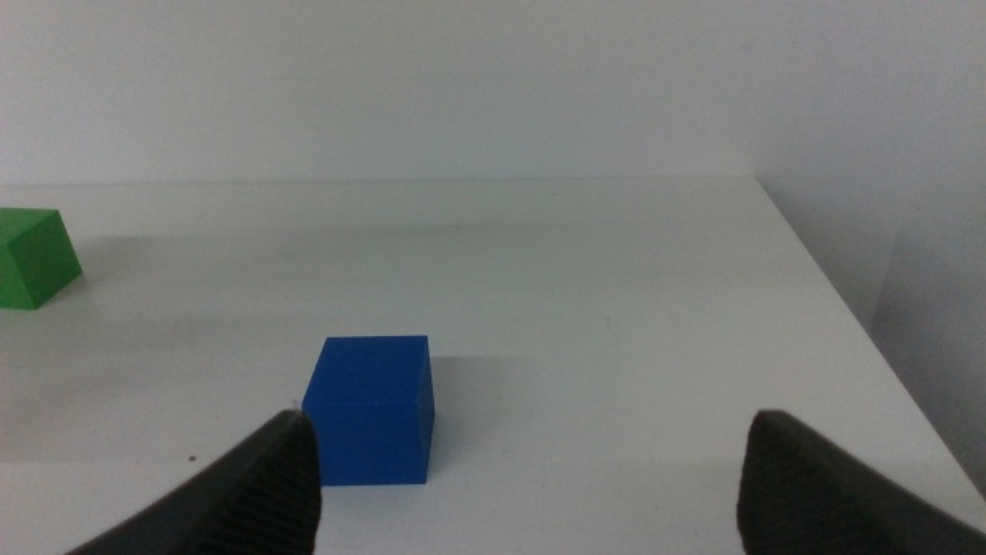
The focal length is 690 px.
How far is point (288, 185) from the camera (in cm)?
63.1
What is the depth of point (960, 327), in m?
0.560
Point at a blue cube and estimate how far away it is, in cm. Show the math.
Position in the image: (373, 409)
Opposite edges: (368, 336), (368, 484)
Apparent size = 484 − 336 = 148 px
Real size ≈ 6.7 cm
Distance = focal length × real size / apparent size = 690 × 6.7 / 148 = 31.2 cm
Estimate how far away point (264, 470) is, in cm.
9.3
